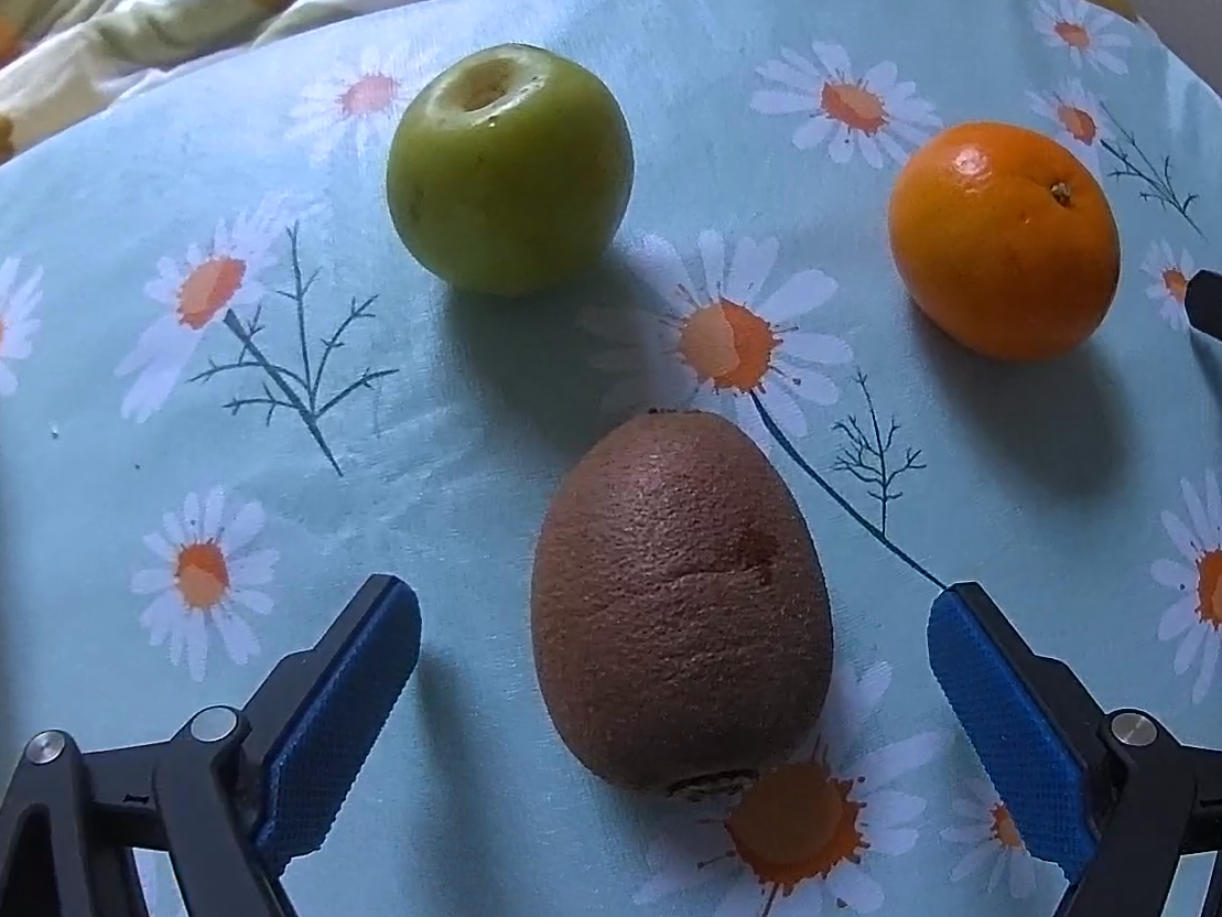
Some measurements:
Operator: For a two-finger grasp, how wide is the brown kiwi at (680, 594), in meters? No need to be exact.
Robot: around 0.05 meters
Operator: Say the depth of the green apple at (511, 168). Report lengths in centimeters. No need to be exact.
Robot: around 11 centimeters
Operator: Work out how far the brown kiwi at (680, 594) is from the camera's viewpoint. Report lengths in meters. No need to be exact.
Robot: around 0.09 meters
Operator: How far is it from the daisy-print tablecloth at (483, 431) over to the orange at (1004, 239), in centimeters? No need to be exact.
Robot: around 12 centimeters
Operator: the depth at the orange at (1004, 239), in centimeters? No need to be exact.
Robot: around 12 centimeters
